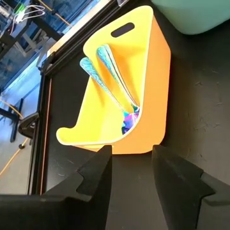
[INFO] the yellow tray near (152, 76) along-axis offset from the fingertips: 14 centimeters
[INFO] the yellow tray near (152, 76) left or right of hand: Right
[INFO] in-hand camera vertical offset from the tool axis to the yellow tray near (152, 76): Up: 2 centimeters
